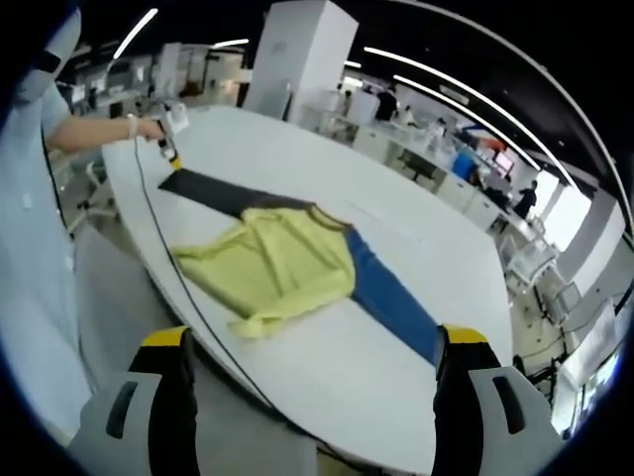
Prompt: how far away is the garment at pixel (277, 268) from the camera in this shot
Roughly is fine.
Response: It's 0.4 metres away.

Prompt: Does the dark grey strip at pixel (223, 194) lie beyond 0.26 metres of the camera? (yes/no)
Response: yes

Prompt: What's the length of the vector from the dark grey strip at pixel (223, 194) to the garment at pixel (277, 268)? Roughly is fine.
Response: Roughly 0.3 metres in a straight line.

Prompt: Between the surface at (325, 384) and the surface at (190, 105), what's closest to the camera?
Response: The surface at (325, 384), by the look of it.

Prompt: the depth at the surface at (304, 405)? Roughly is fine.
Response: It's roughly 0.2 metres from the lens.

Prompt: Checking: how far is the surface at (462, 179) from my camera right now? Roughly is fine.
Response: It's roughly 1.8 metres from the lens.

Prompt: Say whether the surface at (221, 83) is located less than 9 metres from the camera that shot this. (yes/no)
Response: yes

